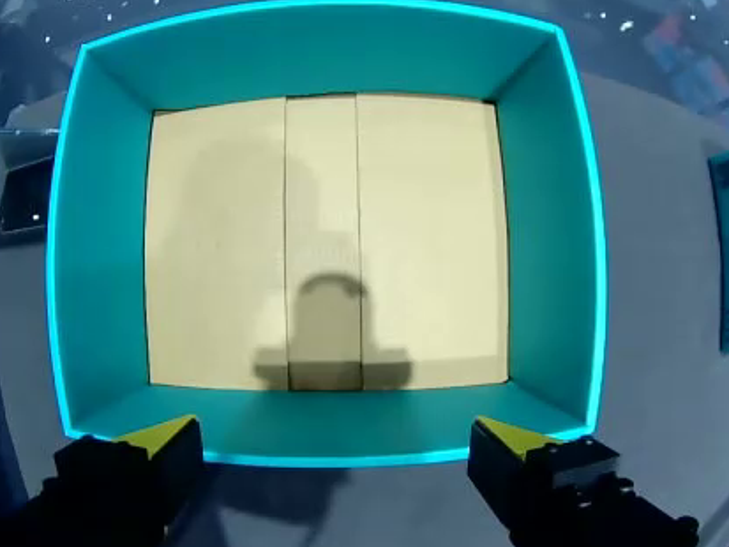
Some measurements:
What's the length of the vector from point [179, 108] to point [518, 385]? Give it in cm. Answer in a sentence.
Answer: Between point [179, 108] and point [518, 385], the distance is 43 centimeters.
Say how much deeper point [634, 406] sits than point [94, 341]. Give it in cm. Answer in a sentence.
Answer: Measured from the camera, point [634, 406] sits behind point [94, 341] by 12 centimeters.
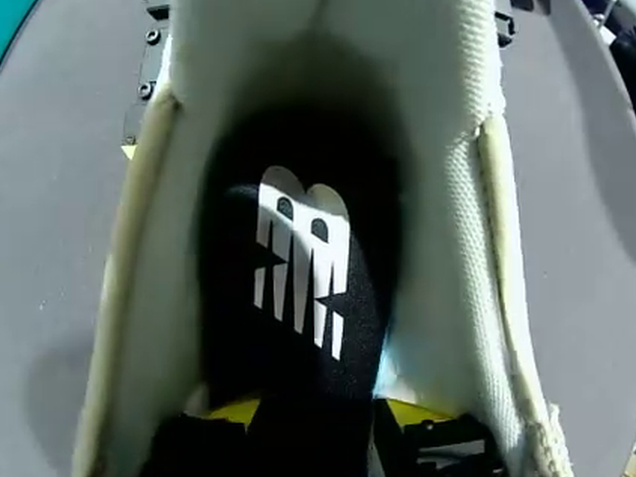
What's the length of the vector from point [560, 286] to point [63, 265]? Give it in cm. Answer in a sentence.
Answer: Between point [560, 286] and point [63, 265], the distance is 28 centimeters.
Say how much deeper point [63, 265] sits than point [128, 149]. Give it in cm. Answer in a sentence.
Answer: Measured from the camera, point [63, 265] sits behind point [128, 149] by 4 centimeters.
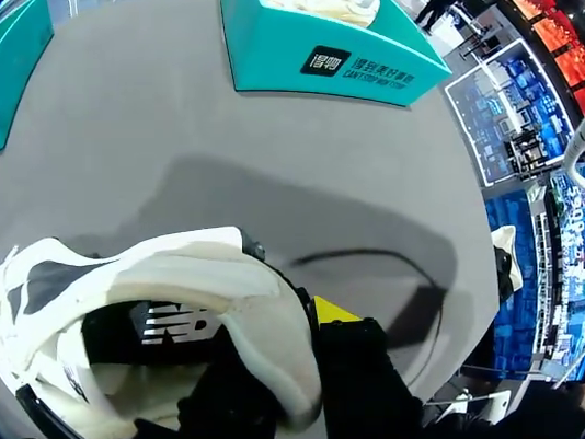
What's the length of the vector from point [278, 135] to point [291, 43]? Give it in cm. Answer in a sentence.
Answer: Between point [278, 135] and point [291, 43], the distance is 12 centimeters.
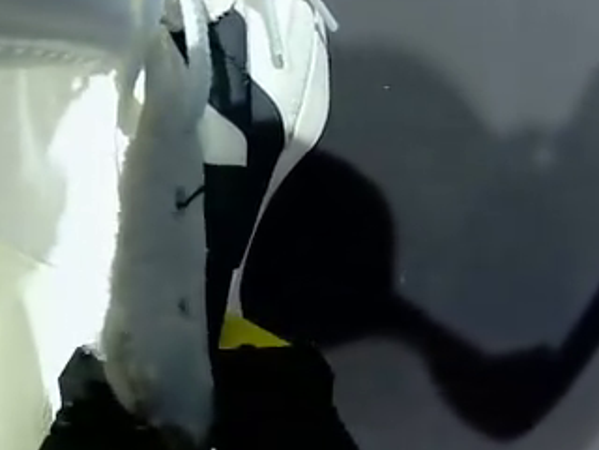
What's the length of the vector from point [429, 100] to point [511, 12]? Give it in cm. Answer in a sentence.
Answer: Between point [429, 100] and point [511, 12], the distance is 7 centimeters.
